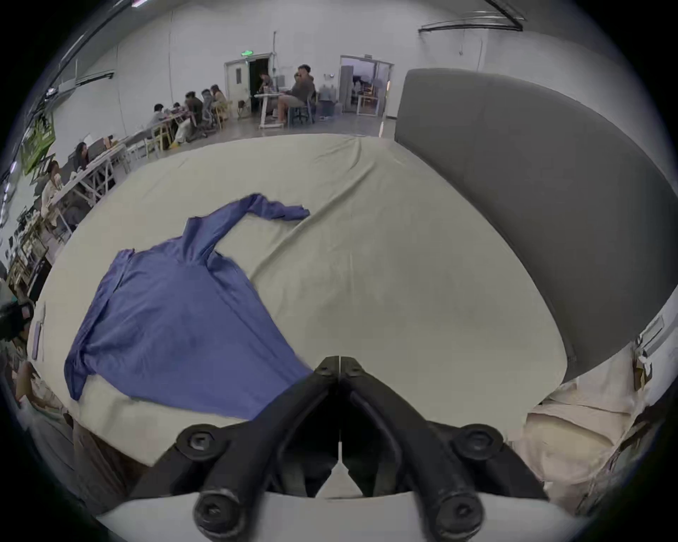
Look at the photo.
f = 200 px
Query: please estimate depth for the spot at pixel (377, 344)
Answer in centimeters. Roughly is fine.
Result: 28 centimeters, roughly.
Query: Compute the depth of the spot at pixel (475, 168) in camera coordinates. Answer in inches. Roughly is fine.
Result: About 21 inches.
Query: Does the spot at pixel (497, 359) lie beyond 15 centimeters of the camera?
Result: yep
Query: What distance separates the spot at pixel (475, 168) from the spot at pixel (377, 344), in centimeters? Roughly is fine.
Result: It's about 67 centimeters.
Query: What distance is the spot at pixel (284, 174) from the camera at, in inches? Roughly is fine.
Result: Around 24 inches.
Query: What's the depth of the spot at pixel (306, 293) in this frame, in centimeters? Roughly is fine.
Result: Roughly 32 centimeters from the viewpoint.
